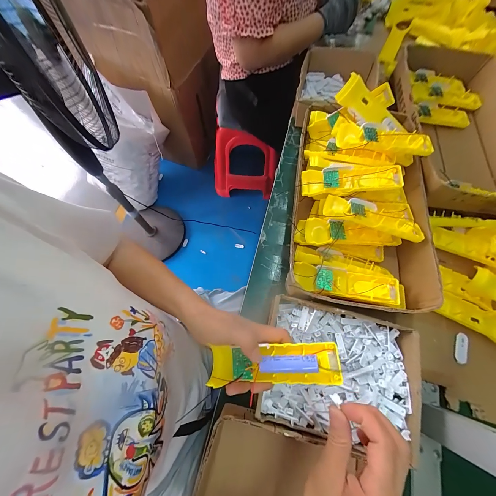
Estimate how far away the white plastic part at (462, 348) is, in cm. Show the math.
Edge pixels: (462, 332), (460, 365)
Real span ≈ 5.5 cm
Span in pixels = √((462 − 460)² + (365 − 332)²) = 33 px
Focal length ≈ 210 px
Distance = focal length × real span / span in pixels = 210 × 5.5 / 33 = 35.0 cm
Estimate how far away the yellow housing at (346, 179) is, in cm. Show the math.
Edge pixels: (300, 183), (403, 175)
Real span ≈ 18.4 cm
Span in pixels = √((403 − 300)² + (183 − 175)²) = 103 px
Distance = focal length × real span / span in pixels = 210 × 18.4 / 103 = 37.5 cm
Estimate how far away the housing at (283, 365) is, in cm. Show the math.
Edge pixels: (212, 367), (340, 363)
Real span ≈ 15.2 cm
Span in pixels = √((340 − 212)² + (367 − 363)²) = 128 px
Distance = focal length × real span / span in pixels = 210 × 15.2 / 128 = 24.9 cm
